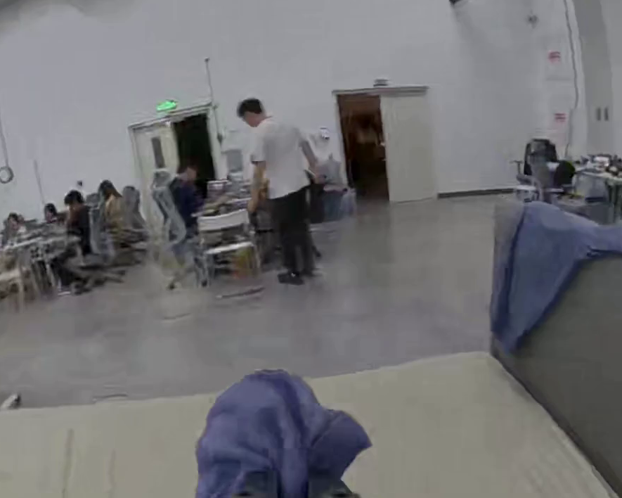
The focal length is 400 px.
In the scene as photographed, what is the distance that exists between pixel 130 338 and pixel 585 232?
3088 mm

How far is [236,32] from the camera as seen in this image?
620.7 cm

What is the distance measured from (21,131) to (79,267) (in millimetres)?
3943

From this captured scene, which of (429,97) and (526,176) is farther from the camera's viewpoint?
(429,97)

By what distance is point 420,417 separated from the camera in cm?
98.1

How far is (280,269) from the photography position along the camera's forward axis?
4206 millimetres

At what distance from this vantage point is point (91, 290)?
4.404 m

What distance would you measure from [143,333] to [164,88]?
493.4 centimetres

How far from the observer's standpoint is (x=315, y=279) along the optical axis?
3.720 meters

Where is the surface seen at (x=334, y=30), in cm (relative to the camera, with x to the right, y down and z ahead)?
(44.7, -380.7, 637.3)

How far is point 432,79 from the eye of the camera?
6727mm

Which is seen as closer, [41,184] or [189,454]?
[189,454]

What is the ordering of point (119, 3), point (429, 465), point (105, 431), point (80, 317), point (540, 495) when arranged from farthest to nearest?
1. point (119, 3)
2. point (80, 317)
3. point (105, 431)
4. point (429, 465)
5. point (540, 495)

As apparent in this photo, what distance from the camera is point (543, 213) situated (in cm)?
90.1

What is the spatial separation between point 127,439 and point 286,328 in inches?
73.02

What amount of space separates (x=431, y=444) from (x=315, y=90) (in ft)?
21.560

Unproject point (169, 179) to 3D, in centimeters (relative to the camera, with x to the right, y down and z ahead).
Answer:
(-139.4, -72.9, 382.1)

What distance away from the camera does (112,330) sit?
3.112m

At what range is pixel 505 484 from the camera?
0.701 m

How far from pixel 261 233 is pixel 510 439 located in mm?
3489

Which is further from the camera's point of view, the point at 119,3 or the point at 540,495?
the point at 119,3

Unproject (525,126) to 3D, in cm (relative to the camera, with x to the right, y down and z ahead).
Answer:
(420.4, -252.5, 706.1)

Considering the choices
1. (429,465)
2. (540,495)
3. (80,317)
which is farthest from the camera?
(80,317)
